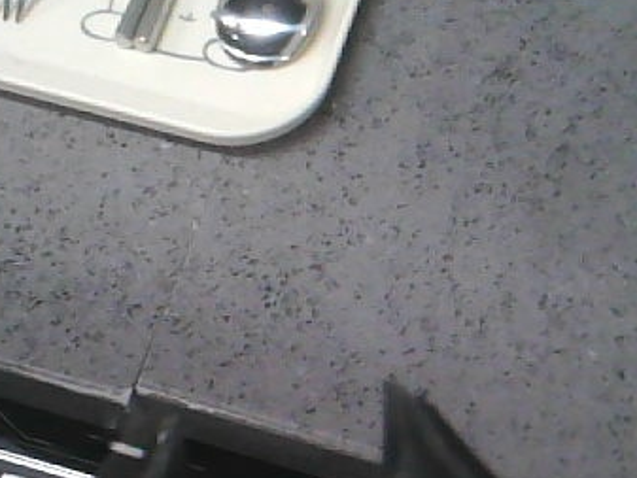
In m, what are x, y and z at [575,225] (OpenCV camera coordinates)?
(0.082, -0.004, 0.303)

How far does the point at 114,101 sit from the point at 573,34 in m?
0.165

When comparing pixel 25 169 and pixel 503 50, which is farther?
pixel 503 50

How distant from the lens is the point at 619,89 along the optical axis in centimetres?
32.7

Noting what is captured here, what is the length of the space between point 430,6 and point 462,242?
0.319 feet

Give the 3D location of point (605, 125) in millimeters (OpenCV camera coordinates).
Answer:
(97, -38, 321)

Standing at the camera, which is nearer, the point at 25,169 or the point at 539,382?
the point at 539,382

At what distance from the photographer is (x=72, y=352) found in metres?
0.282

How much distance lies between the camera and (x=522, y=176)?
0.311 meters

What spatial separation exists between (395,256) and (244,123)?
0.070m

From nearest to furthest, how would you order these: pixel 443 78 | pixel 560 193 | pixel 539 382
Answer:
pixel 539 382 < pixel 560 193 < pixel 443 78

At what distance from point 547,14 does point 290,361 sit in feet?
0.530

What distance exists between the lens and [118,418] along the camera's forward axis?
0.289 metres

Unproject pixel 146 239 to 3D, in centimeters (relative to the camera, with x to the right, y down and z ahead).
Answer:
(-5.6, 0.0, 30.0)

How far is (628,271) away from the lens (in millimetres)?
296

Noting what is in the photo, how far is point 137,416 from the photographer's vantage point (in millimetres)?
286

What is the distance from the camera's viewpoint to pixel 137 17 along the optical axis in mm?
333

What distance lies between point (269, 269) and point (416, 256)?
47mm

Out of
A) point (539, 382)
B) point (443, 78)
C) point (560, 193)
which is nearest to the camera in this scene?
point (539, 382)

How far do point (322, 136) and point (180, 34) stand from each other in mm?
67

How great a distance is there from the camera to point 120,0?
1.126 feet

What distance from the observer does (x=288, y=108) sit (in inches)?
12.53

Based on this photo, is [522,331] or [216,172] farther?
[216,172]
